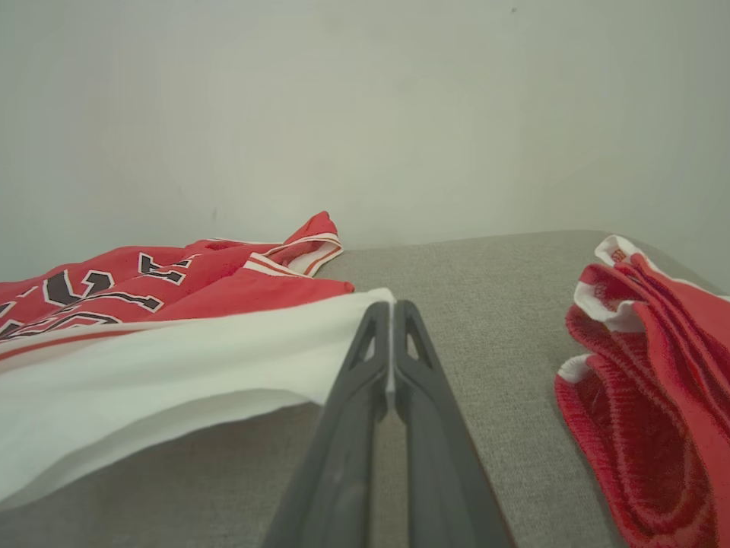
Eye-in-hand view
Query: Next: the pale wall at (x=404, y=113) or the spot at (x=654, y=455), which is closer to the camera?
Result: the spot at (x=654, y=455)
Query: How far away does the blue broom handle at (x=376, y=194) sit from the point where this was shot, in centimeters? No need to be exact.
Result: blue broom handle not found
Query: what is distance of the spot at (x=503, y=444) to the camera
Report lengths in centimeters. No need to be exact.
Result: approx. 15 centimetres
